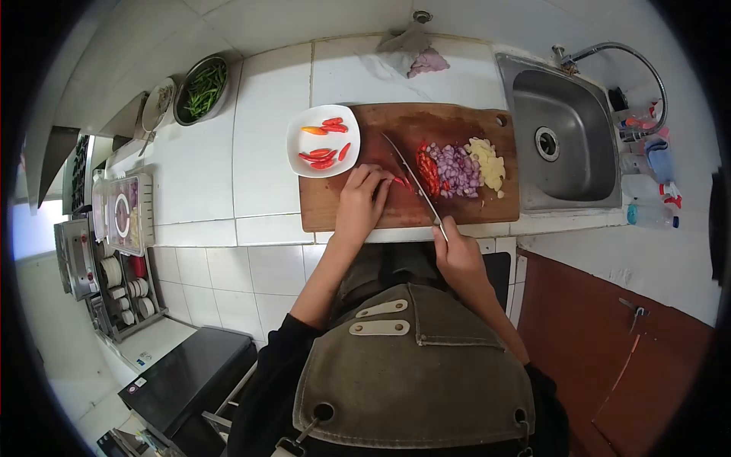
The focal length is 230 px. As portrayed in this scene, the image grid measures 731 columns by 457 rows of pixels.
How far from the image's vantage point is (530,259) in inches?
49.07

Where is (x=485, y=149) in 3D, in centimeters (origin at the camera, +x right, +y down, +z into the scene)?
(20.1, -13.4, 35.7)

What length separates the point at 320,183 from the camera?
0.397 metres

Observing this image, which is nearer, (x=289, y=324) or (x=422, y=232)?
(x=289, y=324)

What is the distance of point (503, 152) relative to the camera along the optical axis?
377 mm

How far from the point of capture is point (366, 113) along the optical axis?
0.376 meters

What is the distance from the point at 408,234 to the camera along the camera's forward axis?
461 millimetres

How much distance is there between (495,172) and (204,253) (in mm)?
1747

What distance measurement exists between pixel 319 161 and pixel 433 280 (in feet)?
0.959

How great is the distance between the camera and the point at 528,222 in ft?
1.368

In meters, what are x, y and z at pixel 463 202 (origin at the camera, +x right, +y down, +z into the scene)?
(0.167, -0.043, 0.395)

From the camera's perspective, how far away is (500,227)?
0.421m

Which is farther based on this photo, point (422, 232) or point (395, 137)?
point (422, 232)

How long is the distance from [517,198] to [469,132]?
0.521 feet

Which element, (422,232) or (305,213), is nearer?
(305,213)

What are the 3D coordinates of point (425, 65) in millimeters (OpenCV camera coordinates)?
(108, -320, 375)

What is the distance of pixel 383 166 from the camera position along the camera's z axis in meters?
0.389

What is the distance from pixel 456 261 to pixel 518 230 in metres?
0.214

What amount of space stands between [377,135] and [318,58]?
0.238m

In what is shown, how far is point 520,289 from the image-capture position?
134.0 cm

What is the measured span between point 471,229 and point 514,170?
0.148 meters
